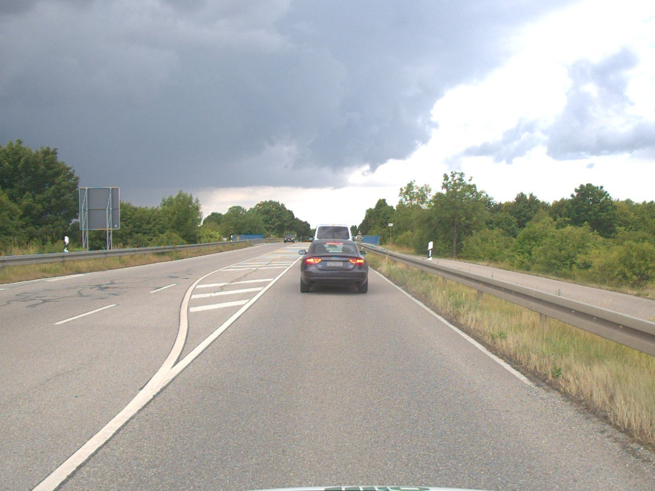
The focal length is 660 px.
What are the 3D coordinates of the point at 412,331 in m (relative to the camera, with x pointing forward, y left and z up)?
(10.64, -1.37, -1.32)

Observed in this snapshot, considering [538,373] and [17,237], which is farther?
[17,237]

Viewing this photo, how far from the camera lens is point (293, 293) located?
17298 millimetres

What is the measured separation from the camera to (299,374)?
730 cm

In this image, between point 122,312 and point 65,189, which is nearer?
point 122,312

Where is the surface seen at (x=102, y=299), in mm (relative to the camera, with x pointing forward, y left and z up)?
(15417, 5211, -1186)

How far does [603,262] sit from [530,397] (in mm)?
18473

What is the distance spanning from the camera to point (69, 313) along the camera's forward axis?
12737 millimetres

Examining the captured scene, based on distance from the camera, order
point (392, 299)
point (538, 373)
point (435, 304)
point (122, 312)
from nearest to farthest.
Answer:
point (538, 373), point (122, 312), point (435, 304), point (392, 299)

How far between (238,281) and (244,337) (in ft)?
38.4

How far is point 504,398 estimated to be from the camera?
6.29 m

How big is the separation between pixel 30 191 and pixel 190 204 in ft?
52.4

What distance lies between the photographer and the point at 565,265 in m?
27.7

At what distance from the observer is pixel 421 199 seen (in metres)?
63.9

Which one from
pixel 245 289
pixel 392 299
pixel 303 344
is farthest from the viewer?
pixel 245 289

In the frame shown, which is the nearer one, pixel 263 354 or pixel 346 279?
pixel 263 354

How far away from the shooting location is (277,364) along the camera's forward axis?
7970mm

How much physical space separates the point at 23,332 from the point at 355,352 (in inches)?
206

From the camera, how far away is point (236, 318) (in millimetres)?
12050

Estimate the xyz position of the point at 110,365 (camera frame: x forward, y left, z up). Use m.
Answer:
(7.77, 2.53, -1.33)

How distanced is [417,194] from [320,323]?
168 ft

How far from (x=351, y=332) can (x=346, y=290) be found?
8.03 meters

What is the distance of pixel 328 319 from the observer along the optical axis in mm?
11991
